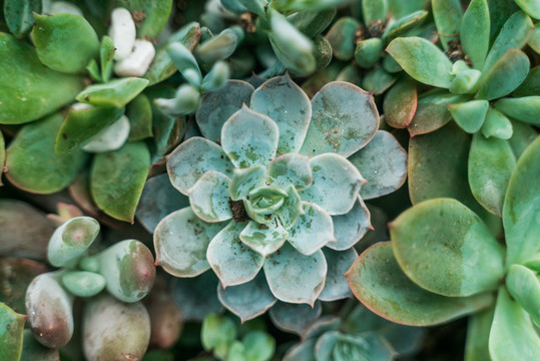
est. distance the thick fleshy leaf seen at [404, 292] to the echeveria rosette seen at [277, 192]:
7 centimeters
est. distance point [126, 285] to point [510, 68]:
17 centimeters
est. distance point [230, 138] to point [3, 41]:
9 centimeters
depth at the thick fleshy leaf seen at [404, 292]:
27 centimeters
